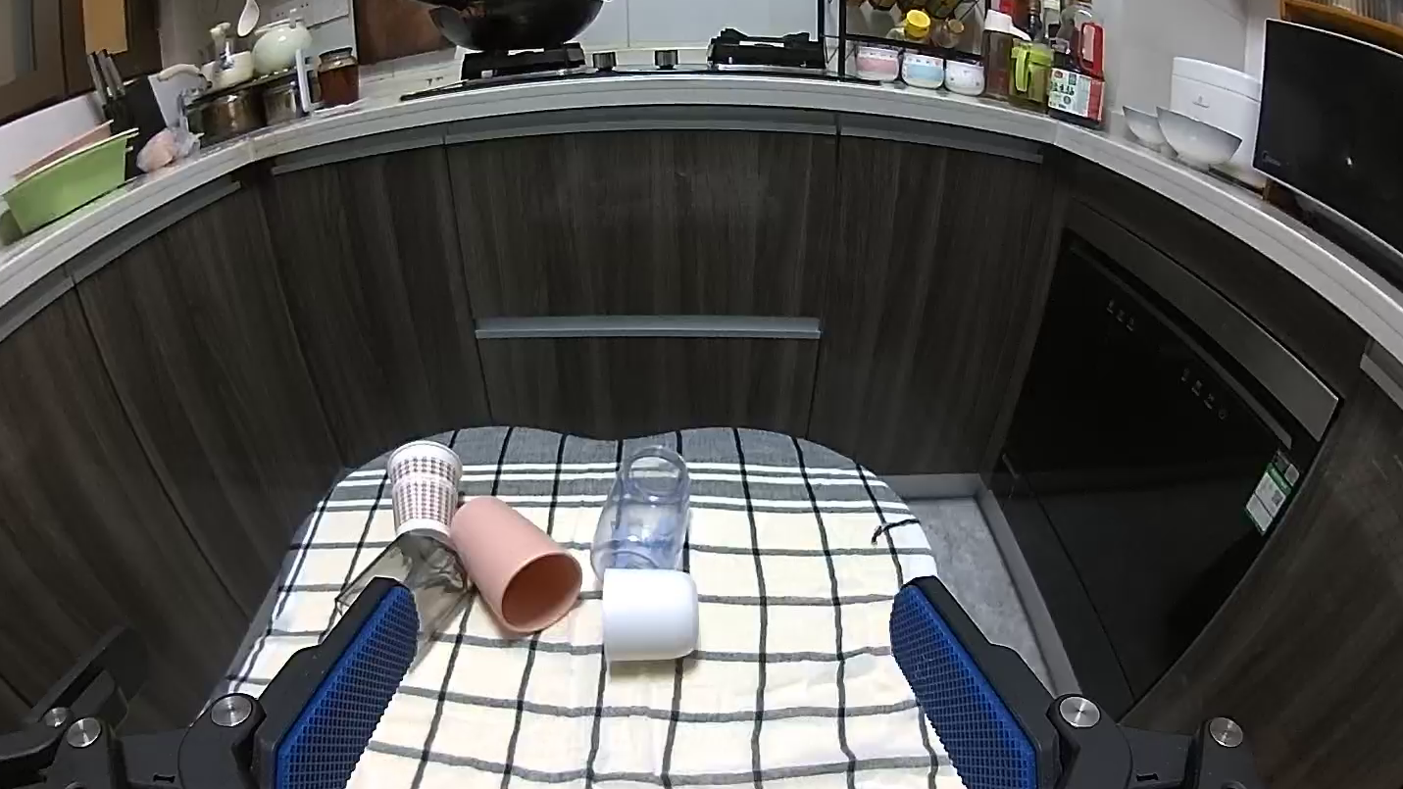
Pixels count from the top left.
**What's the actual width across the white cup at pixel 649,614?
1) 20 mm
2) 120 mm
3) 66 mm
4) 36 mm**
3) 66 mm

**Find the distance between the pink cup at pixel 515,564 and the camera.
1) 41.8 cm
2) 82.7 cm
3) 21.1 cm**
1) 41.8 cm

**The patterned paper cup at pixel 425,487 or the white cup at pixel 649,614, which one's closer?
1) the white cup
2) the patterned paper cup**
1) the white cup

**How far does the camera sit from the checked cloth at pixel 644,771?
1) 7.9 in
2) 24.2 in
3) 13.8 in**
3) 13.8 in

